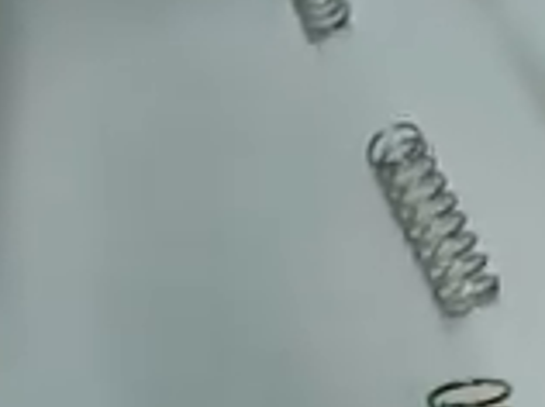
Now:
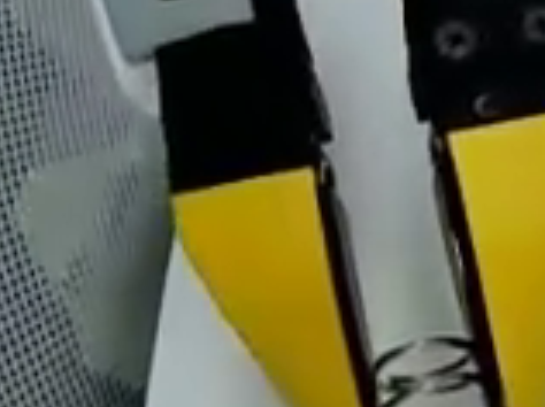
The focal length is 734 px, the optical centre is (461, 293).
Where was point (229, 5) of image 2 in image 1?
out of view
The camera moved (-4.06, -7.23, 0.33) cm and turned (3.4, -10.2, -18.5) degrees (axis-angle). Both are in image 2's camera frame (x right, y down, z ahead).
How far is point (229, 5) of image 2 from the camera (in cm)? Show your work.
Same point in image 1: out of view, so can't triangulate
Depth by eye ≈ 9.8 cm
